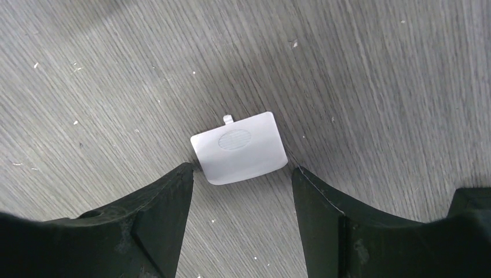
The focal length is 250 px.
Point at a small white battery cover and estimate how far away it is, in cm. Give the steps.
Position in the image: (239, 150)
Edge pixels: (198, 160), (278, 134)
Apparent size = sqrt((278 - 198)^2 + (160 - 134)^2) = 84 px
Actual size ≈ 5.0 cm
Depth = focal length * actual size / apparent size = 250 * 5.0 / 84 = 14.9 cm
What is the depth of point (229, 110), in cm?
13.8
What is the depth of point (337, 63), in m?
0.125
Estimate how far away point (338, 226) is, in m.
0.074
